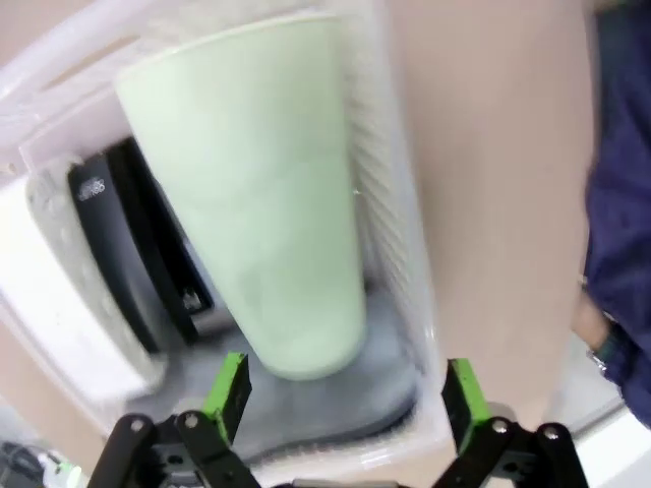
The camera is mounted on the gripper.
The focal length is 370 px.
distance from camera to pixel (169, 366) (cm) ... 20.2
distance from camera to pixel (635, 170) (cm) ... 18.6
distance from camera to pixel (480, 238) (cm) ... 24.3
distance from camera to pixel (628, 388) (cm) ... 28.6
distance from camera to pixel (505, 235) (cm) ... 24.5
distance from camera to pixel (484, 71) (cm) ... 18.7
